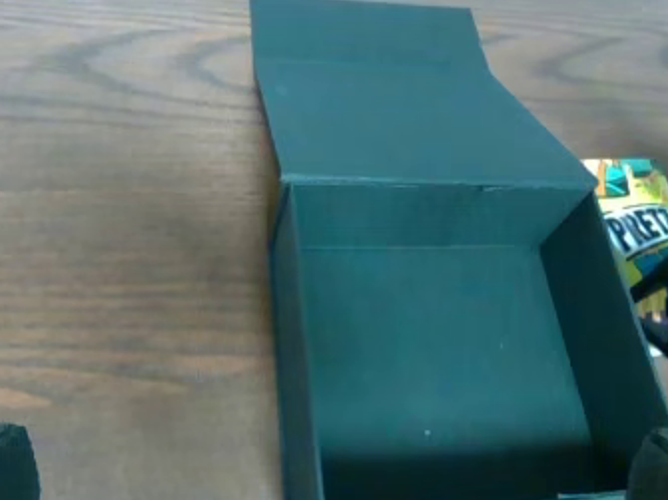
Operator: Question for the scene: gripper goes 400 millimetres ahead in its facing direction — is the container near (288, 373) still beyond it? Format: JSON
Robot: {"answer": false}
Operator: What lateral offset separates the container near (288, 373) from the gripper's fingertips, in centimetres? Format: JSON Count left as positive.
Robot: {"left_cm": 2}
